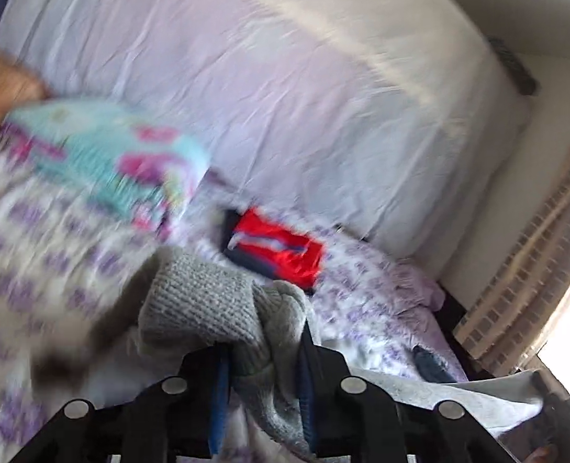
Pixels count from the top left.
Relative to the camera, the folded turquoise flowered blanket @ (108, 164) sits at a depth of 0.528 m.
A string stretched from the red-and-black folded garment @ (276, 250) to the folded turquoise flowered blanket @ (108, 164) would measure 0.420 m.
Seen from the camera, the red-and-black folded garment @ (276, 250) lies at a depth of 0.756 m.
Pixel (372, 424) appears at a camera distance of 0.061 m.
